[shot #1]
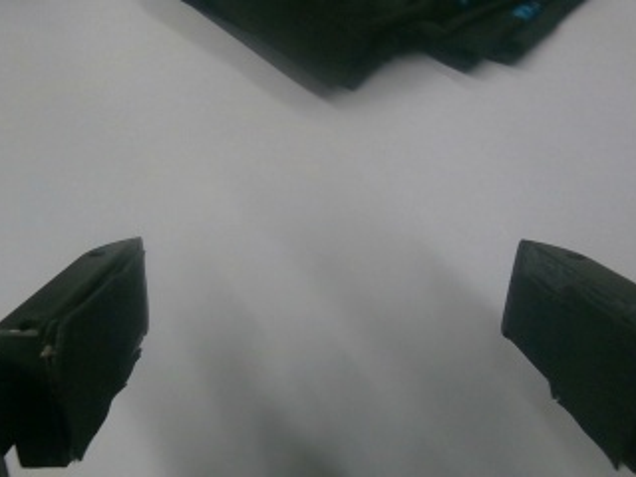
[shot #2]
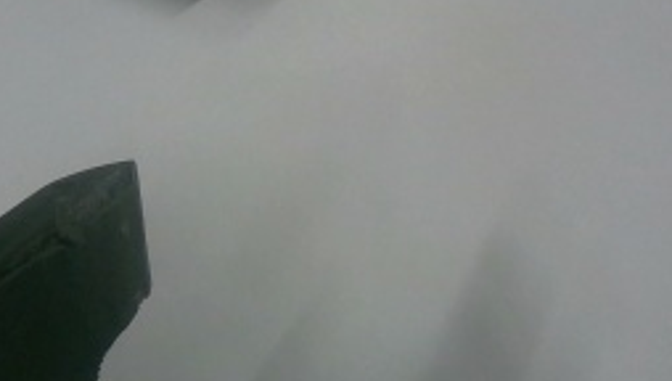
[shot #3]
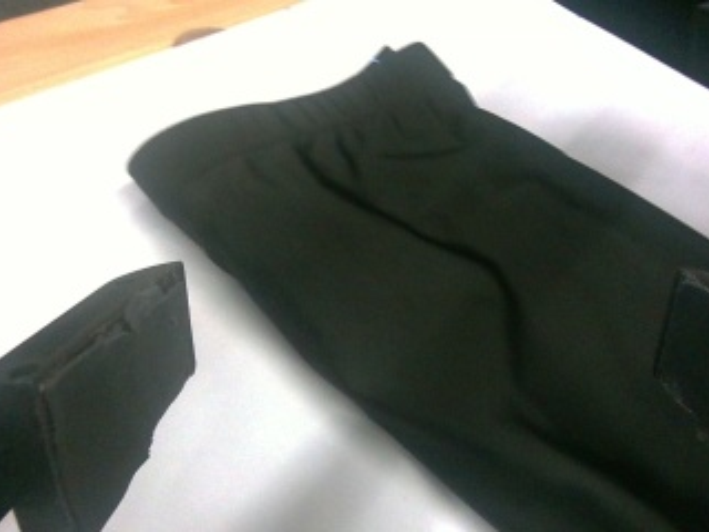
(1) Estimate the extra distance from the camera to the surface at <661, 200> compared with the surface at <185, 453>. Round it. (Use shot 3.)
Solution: 11 cm
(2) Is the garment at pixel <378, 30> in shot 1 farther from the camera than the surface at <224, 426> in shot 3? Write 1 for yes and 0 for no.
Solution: 1
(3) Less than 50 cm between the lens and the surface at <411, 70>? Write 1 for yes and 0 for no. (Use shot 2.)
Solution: 1
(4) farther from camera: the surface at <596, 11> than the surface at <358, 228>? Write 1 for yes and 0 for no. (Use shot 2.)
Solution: 1
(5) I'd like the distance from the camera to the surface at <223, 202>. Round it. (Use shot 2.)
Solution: 15 cm
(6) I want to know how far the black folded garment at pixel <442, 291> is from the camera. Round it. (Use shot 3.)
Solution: 20 cm
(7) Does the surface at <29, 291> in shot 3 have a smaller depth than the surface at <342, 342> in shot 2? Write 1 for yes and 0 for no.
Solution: 0
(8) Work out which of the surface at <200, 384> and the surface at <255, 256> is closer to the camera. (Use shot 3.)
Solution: The surface at <200, 384>
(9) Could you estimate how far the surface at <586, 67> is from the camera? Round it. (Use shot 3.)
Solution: 32 cm
